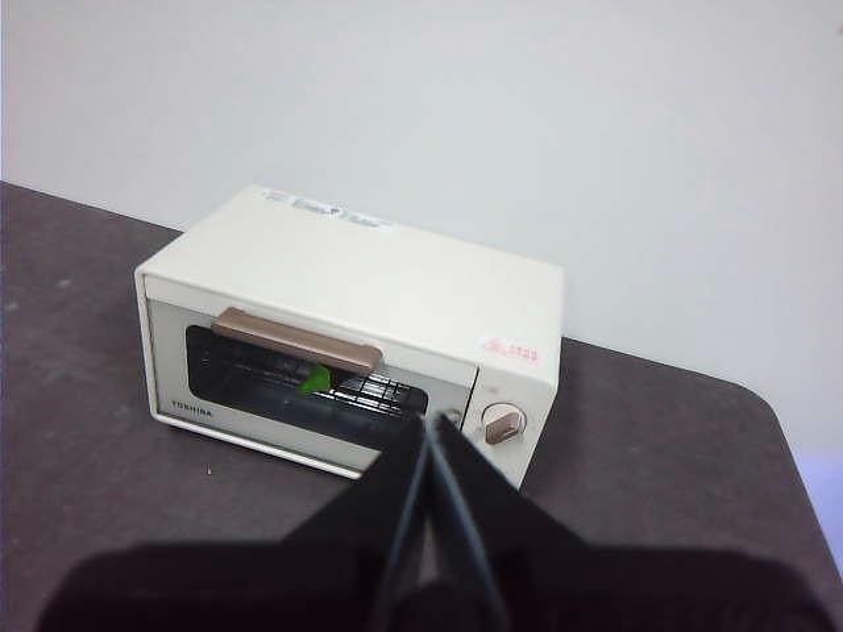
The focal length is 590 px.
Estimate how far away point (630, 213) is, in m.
0.764
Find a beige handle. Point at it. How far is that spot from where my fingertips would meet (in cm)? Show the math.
Where the fingertips would meet: pixel (431, 428), depth ≈ 13.4 cm
Beige handle: pixel (358, 358), depth ≈ 45.8 cm
Forward = object depth − fingertip depth = 45.8 − 13.4 = 32.4 cm
Right of the fingertips ≈ -5.6 cm
Down from the fingertips ≈ 0.9 cm
Straight-line distance = √(forward² + right² + down²) = √(32.4² + (-5.6)² + 0.9²) = 32.9 cm
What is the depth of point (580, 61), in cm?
68.7
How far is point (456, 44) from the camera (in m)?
0.703
